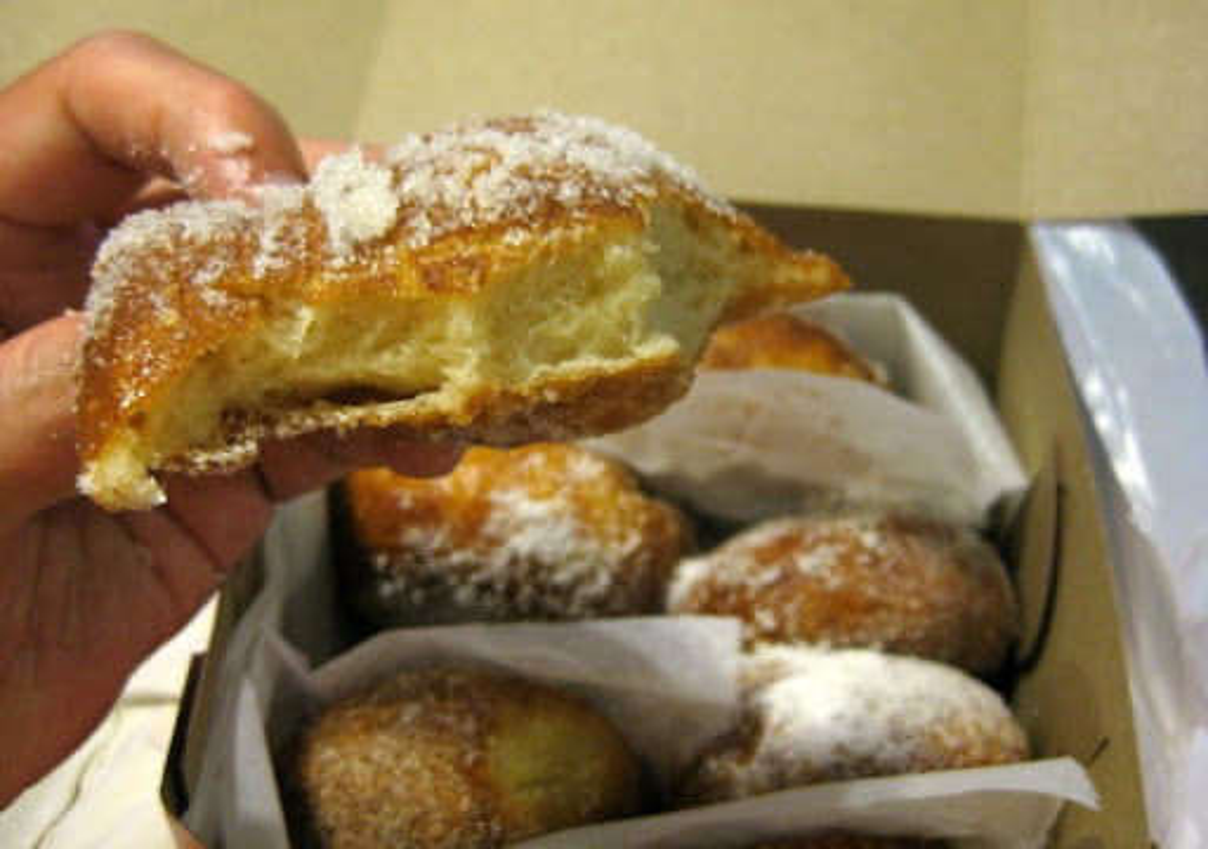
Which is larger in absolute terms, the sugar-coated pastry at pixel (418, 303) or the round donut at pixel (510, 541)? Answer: sugar-coated pastry
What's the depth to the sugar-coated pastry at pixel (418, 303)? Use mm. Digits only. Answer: 230
